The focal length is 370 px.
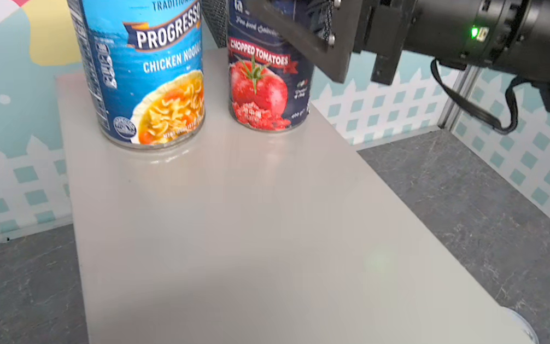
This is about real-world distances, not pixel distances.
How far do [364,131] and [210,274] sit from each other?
0.749m

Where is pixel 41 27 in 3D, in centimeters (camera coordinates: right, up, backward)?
(-31.6, 18.3, -48.6)

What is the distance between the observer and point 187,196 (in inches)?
9.78

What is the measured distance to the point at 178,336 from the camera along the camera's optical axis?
0.183 m

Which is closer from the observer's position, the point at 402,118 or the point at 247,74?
the point at 247,74

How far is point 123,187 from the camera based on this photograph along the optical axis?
24.8 centimetres

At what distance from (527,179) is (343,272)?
821 millimetres

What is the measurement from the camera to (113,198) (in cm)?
24.1

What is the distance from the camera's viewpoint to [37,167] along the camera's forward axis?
1.973 feet

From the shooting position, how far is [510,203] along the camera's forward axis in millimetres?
790

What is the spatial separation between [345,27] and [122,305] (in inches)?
7.31

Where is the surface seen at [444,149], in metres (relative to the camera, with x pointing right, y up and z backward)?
(0.409, 0.052, -0.902)

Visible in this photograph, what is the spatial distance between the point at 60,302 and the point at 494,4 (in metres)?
0.624

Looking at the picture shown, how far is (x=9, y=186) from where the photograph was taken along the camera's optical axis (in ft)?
1.969

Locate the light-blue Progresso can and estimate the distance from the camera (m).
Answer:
(141,45), 0.222 m

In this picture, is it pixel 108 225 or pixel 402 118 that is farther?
pixel 402 118

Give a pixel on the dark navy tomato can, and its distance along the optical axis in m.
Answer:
[264,81], 0.277 m

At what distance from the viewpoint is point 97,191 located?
0.243 metres

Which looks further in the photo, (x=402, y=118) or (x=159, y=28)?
(x=402, y=118)
